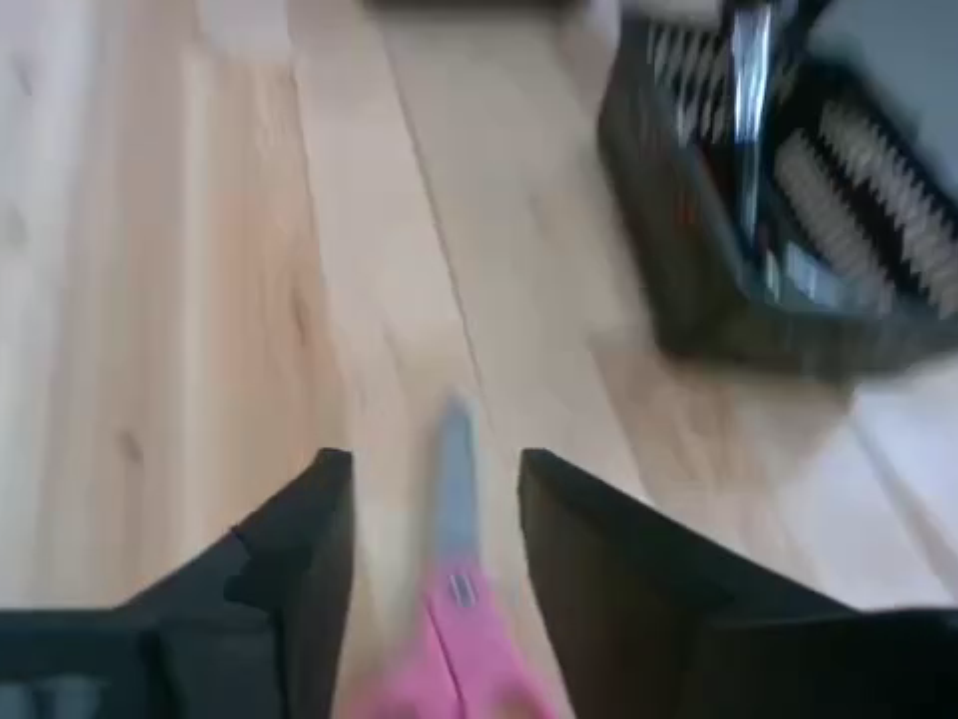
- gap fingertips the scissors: 6.8 cm
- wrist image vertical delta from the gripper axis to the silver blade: 3.9 cm down
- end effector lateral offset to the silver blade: 0.9 cm to the right
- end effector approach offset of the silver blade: 6.7 cm
